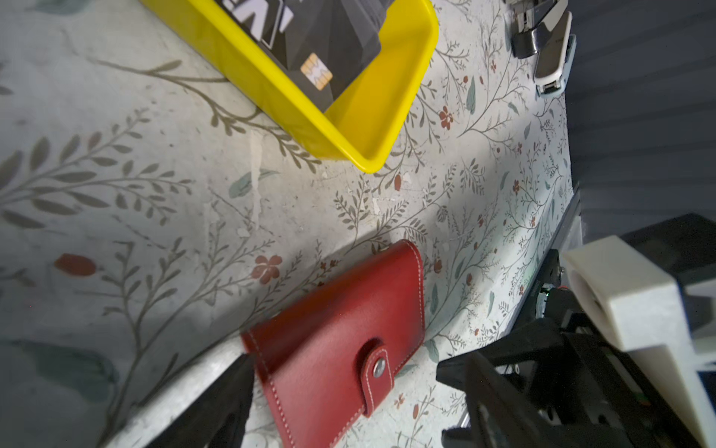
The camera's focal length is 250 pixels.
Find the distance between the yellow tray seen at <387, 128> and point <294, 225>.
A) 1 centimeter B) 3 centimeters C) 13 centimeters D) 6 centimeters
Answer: D) 6 centimeters
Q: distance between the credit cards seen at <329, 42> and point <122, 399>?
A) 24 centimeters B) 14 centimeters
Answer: B) 14 centimeters
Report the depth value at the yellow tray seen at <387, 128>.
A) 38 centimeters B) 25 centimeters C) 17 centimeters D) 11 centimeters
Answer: D) 11 centimeters
